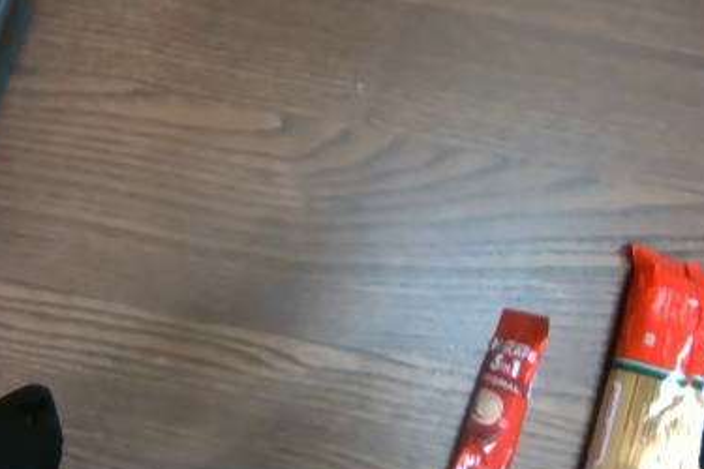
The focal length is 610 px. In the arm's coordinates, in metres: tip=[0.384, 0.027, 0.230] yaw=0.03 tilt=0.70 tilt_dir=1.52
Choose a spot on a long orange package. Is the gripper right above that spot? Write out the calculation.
Long orange package: pixel (701, 342)
Spot straight below the gripper: (340, 375)
Gap right in the image ≈ 0.184 m
Gap up in the image ≈ 0.018 m
Image right, in the arm's axes = (cos(yaw), sin(yaw)) = (cos(0.03), sin(0.03)) = (1.000, 0.030)
Image up, in the arm's axes = (-sin(yaw), cos(yaw)) = (-0.030, 1.000)
Move = gap right × image right + gap up × image up = 0.184 × (1.000, 0.030) + 0.018 × (-0.030, 1.000) = (0.183, 0.024) m
New position = tip + move = (0.384, 0.027) + (0.183, 0.024) = (0.567, 0.051) m
Distance to move = √(0.183² + 0.024²) = 0.185 m
Lined up (within 0.02 m)? 0.185 ≥ 0.02, so no
